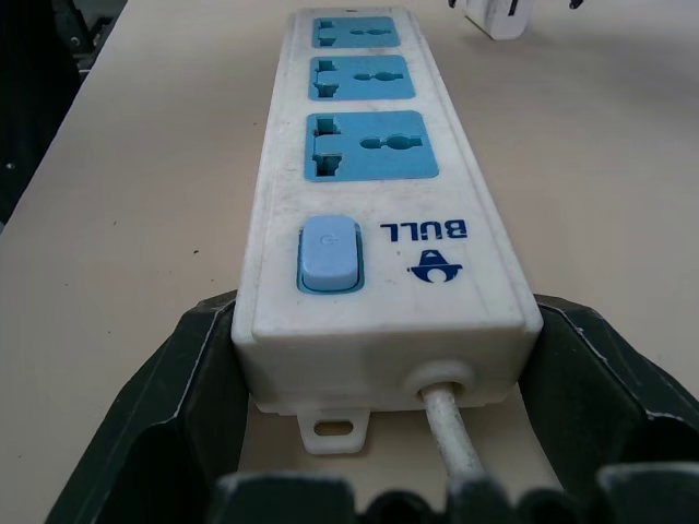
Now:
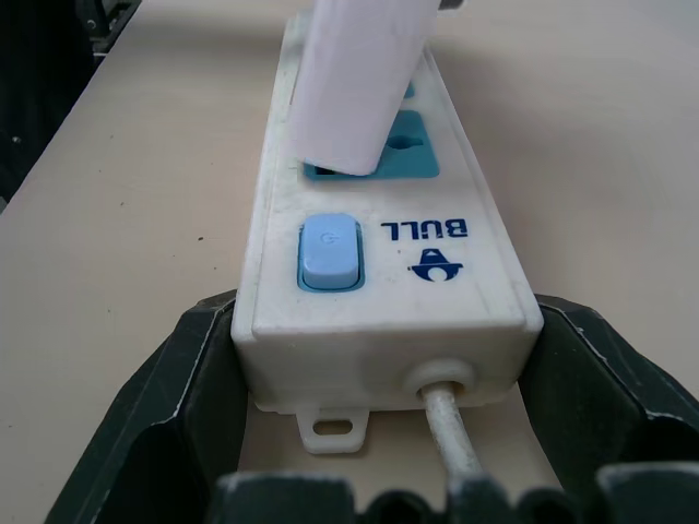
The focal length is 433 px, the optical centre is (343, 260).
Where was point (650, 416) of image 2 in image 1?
on the gripper
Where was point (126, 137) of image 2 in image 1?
[112, 151]
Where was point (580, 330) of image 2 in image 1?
on the gripper
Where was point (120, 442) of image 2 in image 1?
on the gripper
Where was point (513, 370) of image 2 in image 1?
on the gripper
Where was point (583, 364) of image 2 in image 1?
on the gripper
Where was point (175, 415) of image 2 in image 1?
on the gripper
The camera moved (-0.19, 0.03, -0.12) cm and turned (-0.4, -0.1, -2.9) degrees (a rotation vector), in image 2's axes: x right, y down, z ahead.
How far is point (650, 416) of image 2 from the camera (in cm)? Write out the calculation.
Same point in image 1: it moves with the camera, so can't triangulate
Estimated depth ≈ 5.8 cm
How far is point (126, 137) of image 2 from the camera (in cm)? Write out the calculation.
Same point in image 1: (112, 151)
Lens distortion: small
Without the rotation = (112, 151) rotated by (0.4, 0.1, 2.9) degrees = (118, 136)
Shift in x = 118 - 126 = -8 px, too small to triangulate
Estimated depth ≈ 16.3 cm
